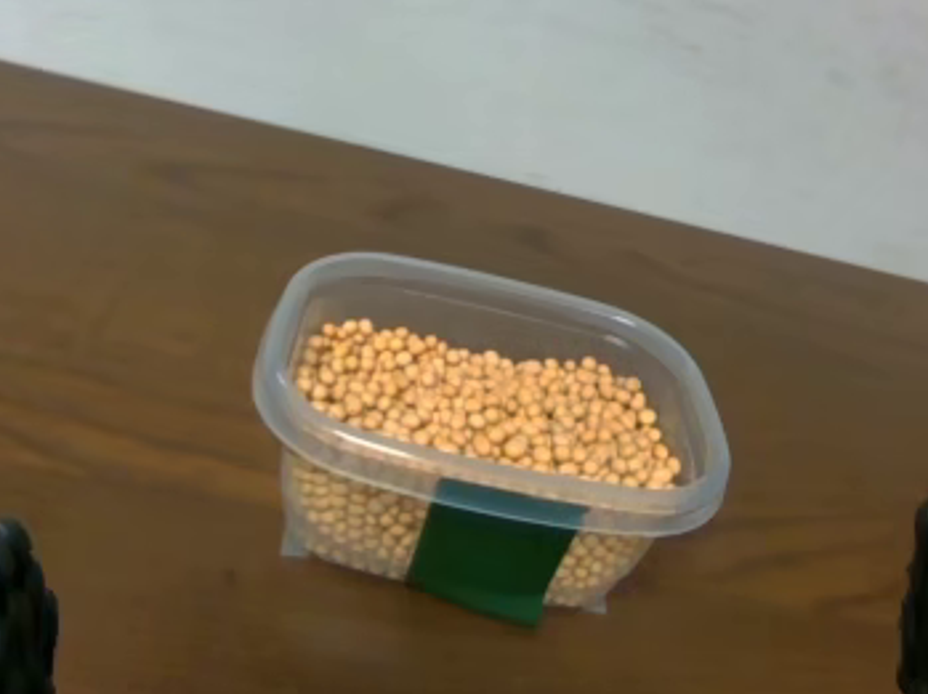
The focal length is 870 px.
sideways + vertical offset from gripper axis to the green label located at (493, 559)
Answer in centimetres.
1.0cm right and 12.0cm down

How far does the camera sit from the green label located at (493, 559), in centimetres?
27.8cm

